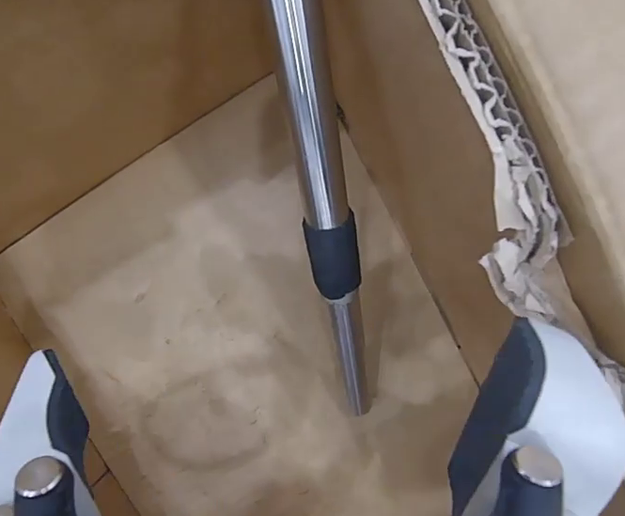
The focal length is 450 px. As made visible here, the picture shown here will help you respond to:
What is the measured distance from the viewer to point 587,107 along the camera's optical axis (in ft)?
0.316

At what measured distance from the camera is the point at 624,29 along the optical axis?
0.096m

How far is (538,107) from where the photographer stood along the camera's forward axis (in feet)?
0.314

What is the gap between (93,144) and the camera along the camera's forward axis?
0.686 ft

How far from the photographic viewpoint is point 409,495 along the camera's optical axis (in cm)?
26.1

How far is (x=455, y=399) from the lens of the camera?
25.8 cm

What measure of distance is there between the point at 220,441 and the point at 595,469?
0.225 metres

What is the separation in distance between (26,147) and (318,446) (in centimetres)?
21.1

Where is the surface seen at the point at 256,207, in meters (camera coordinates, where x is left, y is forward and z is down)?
(0.034, 0.254, -0.024)

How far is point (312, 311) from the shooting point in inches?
10.15

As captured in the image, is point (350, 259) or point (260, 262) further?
point (260, 262)

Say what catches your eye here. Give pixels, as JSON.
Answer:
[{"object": "slim metal rod", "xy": [298, 44]}]

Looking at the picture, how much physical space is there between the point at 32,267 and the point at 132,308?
2.43 inches

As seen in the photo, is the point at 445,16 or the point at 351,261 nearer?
the point at 445,16

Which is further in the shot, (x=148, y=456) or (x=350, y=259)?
(x=148, y=456)

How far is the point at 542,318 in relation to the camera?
0.351 ft

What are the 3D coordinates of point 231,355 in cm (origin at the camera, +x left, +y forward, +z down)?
(5.0, 25.9, 6.0)

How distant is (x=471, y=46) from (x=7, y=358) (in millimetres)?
262
